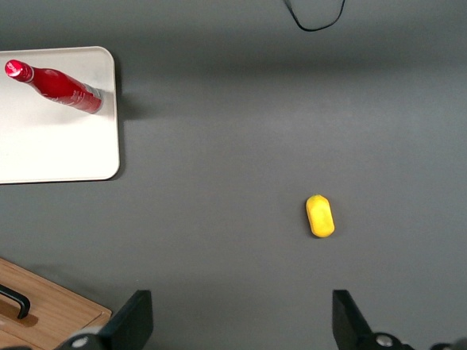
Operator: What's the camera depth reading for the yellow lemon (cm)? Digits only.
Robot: 57.2
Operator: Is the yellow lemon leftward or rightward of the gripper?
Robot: right
